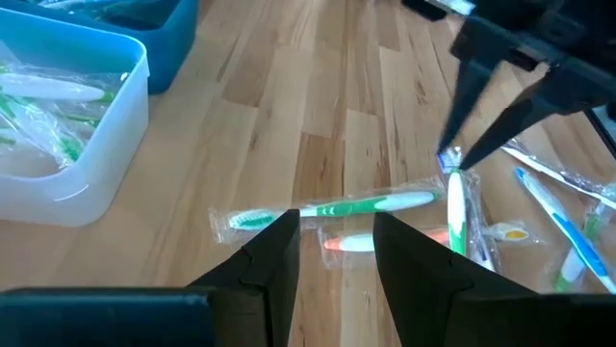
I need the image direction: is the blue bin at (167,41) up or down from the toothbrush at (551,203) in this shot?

Up.

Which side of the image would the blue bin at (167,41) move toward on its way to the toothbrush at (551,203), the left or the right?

Right.

